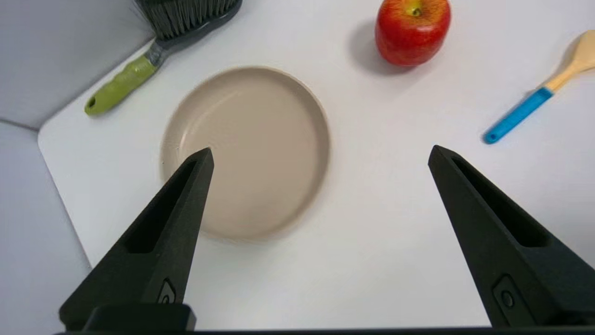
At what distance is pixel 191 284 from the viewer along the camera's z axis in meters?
0.370

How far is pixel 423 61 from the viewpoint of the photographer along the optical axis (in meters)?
0.340

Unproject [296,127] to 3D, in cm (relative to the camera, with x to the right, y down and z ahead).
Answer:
(-0.7, -5.4, 37.3)

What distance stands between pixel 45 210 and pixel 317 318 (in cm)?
37.6

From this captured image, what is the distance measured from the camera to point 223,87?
0.388m

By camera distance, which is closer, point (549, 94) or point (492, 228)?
point (492, 228)

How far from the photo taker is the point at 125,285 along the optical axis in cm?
6.6

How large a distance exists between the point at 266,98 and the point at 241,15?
14.8cm

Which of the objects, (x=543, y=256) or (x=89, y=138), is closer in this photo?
(x=543, y=256)

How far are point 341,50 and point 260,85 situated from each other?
0.115m

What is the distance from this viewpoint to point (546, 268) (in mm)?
70

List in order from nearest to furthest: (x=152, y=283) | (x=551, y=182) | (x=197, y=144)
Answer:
(x=152, y=283), (x=551, y=182), (x=197, y=144)

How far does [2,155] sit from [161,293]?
1.542ft

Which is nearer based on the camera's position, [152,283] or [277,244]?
[152,283]

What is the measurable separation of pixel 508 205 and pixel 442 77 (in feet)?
1.027

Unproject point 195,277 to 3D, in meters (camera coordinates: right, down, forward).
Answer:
(-0.132, 0.132, 0.371)

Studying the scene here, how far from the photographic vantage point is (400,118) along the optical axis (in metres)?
0.357

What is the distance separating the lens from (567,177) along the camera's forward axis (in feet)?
1.012

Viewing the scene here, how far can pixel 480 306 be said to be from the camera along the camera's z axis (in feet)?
0.989

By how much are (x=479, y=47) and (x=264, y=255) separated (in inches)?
14.03

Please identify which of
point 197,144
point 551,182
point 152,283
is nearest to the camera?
point 152,283

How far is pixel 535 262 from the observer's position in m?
0.071

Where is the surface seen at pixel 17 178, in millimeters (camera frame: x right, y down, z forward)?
(-364, 9, 380)
